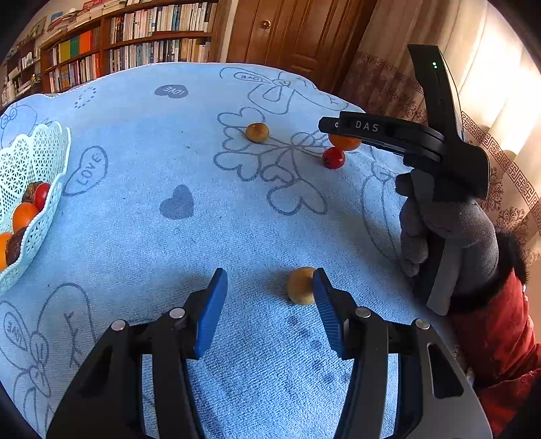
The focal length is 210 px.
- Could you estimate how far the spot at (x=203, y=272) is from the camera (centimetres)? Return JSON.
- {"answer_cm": 13.6}
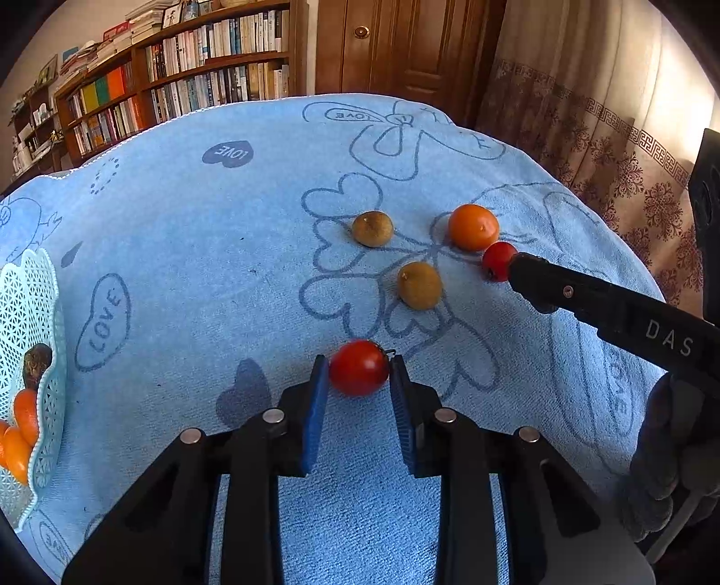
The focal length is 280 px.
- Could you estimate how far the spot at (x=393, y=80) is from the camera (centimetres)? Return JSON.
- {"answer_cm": 102.3}
